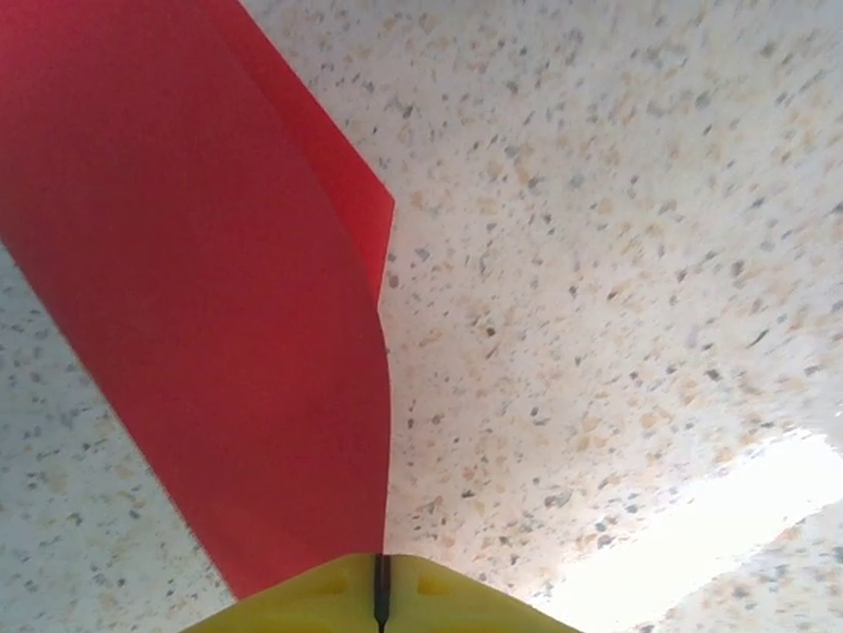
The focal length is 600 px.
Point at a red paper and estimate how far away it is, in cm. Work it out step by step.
Pixel: (189, 215)
Endpoints: (65, 334), (350, 146)
Apparent size = sqrt((350 - 65)**2 + (334 - 146)**2) = 341 px
Real size ~ 9.2 cm
Depth = focal length * real size / apparent size = 600 * 9.2 / 341 = 16.2 cm
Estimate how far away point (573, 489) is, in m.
0.146
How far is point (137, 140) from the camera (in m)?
0.159
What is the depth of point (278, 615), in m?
0.071
